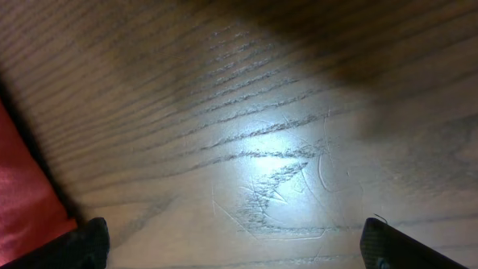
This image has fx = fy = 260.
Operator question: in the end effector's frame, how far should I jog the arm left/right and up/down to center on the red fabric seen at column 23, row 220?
12.7 centimetres to the left; 3.6 centimetres down

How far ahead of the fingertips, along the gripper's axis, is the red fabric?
5.0 centimetres

